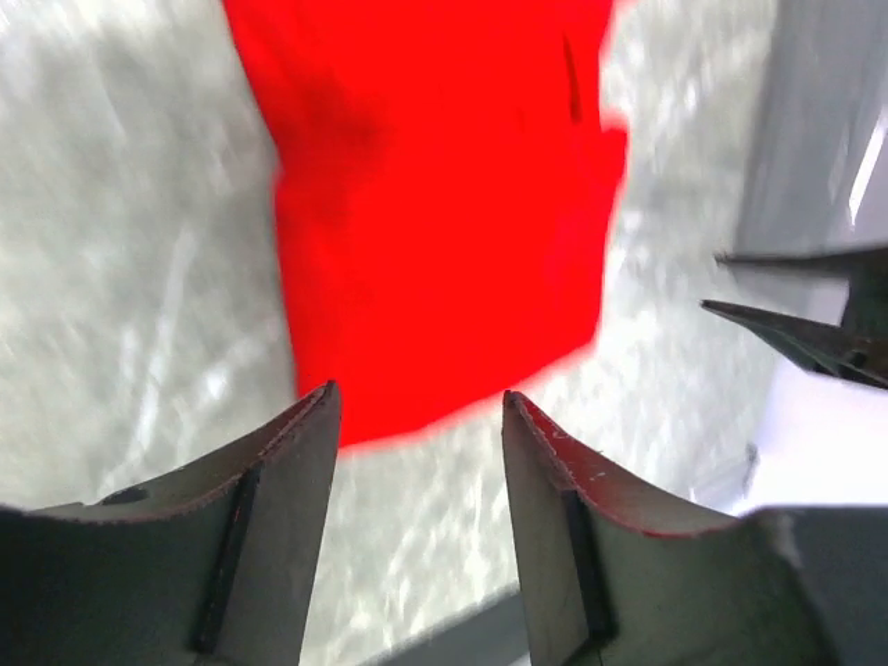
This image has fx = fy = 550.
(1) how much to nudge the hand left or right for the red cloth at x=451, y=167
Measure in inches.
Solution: 0.3 inches right
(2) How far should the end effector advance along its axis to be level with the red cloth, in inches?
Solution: 5.6 inches
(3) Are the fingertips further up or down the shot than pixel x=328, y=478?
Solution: up
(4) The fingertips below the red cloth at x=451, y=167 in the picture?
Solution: yes
